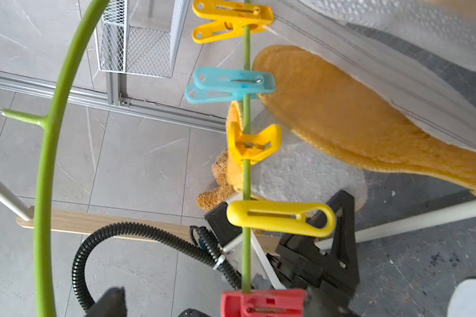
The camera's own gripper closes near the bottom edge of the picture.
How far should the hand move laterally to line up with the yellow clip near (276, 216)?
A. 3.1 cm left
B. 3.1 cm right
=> B
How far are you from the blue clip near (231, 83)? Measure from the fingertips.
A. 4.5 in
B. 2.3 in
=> A
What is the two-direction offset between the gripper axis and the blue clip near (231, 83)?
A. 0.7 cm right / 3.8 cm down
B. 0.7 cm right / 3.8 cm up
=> B
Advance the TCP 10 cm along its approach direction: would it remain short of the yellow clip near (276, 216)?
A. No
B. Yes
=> A
